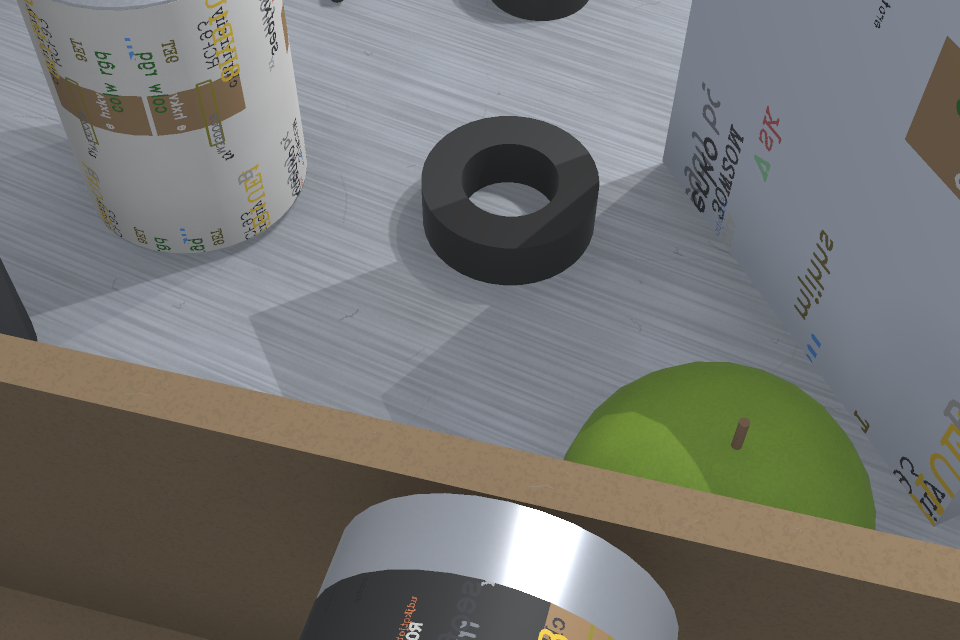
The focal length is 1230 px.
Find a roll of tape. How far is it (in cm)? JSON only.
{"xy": [512, 238], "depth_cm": 38.7}
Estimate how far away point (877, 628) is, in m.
0.23
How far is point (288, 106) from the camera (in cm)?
38.7
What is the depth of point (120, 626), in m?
0.33
